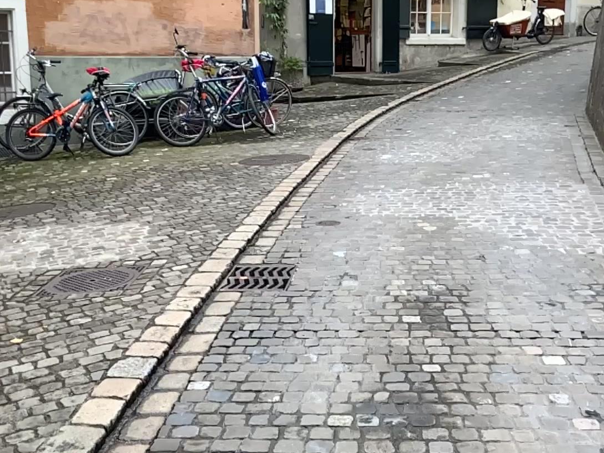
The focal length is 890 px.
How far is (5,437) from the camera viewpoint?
316 centimetres

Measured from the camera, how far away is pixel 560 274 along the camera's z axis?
480cm

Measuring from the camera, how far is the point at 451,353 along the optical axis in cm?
379

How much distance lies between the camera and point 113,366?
375cm
